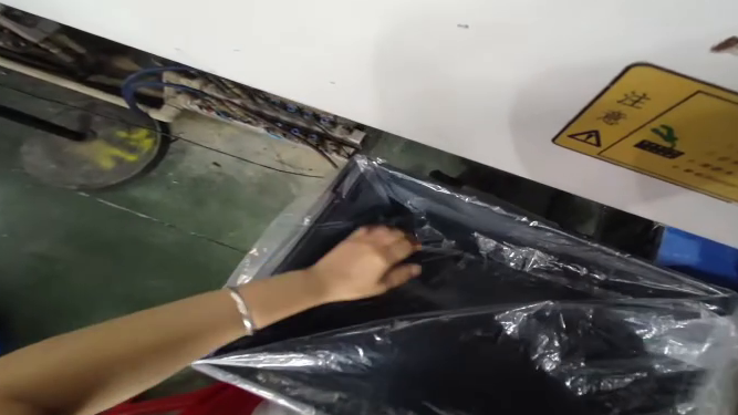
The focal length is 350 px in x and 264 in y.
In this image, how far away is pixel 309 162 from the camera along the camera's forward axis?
49.16 inches

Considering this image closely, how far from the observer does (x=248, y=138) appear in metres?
1.30

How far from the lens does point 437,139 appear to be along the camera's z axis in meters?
0.23

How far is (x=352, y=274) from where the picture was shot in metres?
0.39

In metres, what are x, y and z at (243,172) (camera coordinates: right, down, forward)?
(-0.386, -0.157, 1.262)

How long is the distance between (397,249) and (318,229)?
11.3 cm

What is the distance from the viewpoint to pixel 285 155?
126.1 centimetres

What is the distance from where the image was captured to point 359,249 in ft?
1.34

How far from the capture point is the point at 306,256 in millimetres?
475

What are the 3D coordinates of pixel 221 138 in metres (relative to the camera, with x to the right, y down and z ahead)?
(-0.470, -0.309, 1.314)

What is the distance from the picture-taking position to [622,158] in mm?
148

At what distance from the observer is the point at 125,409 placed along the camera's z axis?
110.7 cm

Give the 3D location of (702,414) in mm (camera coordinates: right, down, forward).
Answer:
(366, 308, 320)
